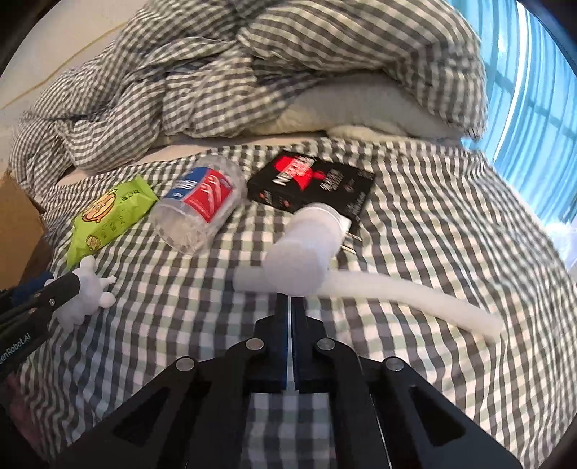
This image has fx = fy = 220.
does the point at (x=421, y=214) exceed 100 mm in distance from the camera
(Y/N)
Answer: Y
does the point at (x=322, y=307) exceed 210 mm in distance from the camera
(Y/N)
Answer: N
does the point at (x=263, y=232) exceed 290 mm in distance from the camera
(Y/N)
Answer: N
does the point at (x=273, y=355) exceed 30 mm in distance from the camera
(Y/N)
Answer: Y
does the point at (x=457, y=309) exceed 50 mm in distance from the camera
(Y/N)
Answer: Y
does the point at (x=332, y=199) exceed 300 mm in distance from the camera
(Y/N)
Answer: N
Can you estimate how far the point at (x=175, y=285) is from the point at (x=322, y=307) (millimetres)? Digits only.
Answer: 123
